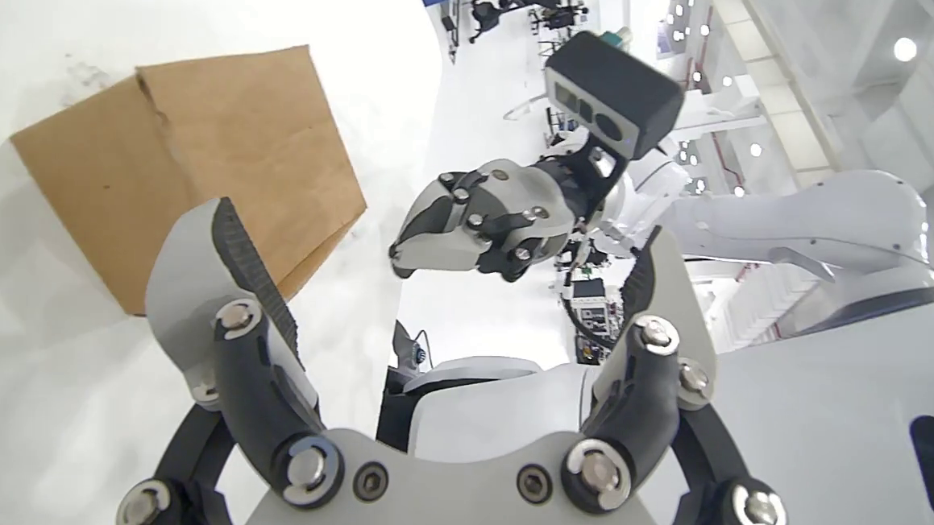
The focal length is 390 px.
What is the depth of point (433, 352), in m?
2.177
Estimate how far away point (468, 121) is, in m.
3.091
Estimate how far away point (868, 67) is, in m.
4.502
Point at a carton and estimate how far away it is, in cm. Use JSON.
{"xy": [190, 157], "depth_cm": 11.8}
